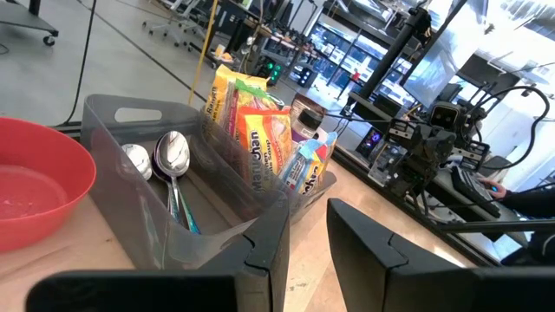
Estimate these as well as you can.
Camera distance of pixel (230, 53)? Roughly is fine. 451cm
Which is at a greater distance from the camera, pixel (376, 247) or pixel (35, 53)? Pixel (35, 53)
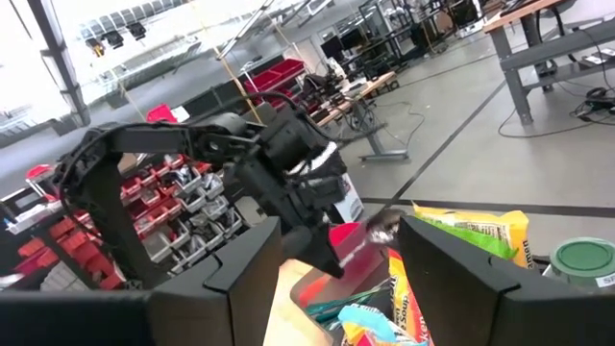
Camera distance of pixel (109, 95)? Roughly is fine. 458cm
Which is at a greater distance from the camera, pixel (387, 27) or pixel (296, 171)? Pixel (387, 27)
